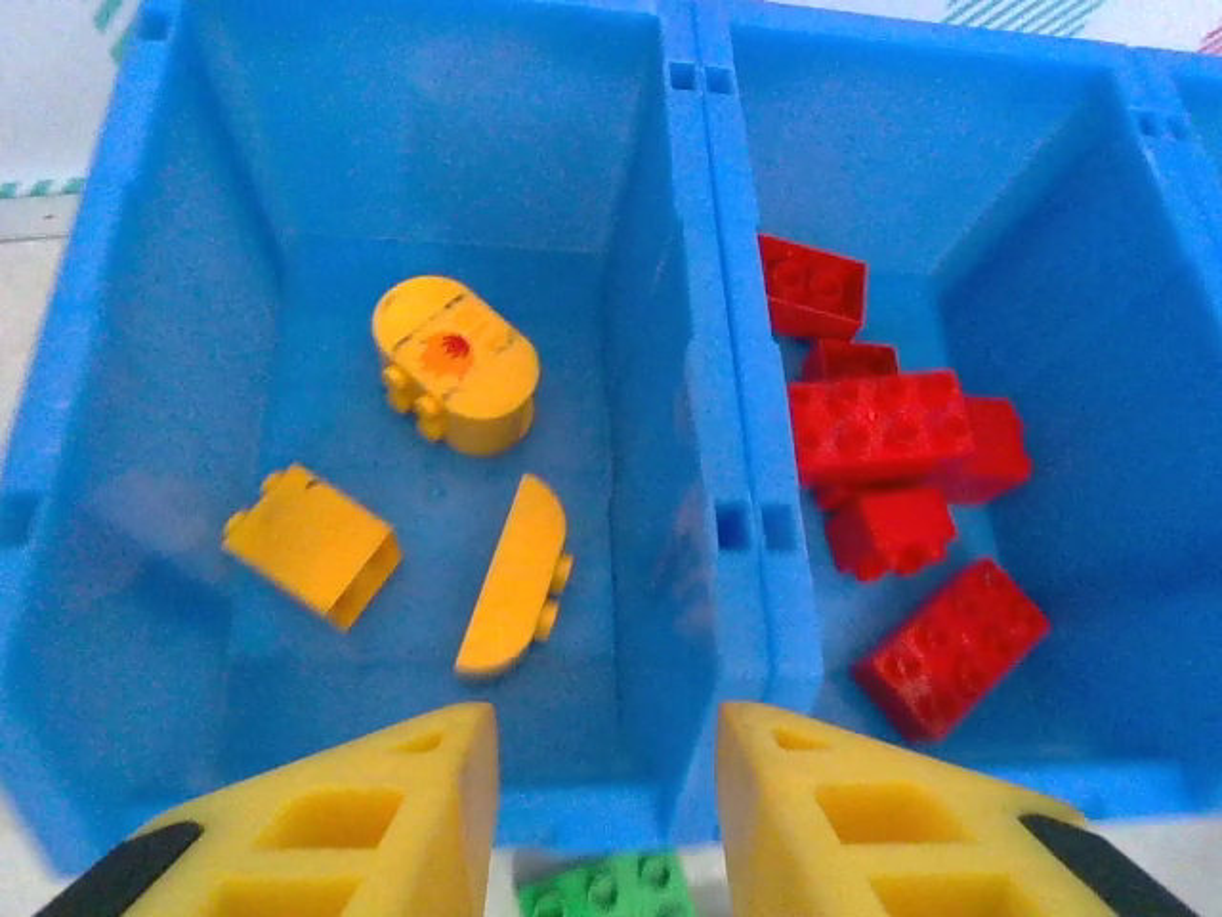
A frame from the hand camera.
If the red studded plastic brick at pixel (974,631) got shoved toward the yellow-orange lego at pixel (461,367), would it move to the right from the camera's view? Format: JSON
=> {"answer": "no"}
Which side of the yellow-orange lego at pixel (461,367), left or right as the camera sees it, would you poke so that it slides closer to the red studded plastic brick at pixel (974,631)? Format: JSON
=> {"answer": "left"}
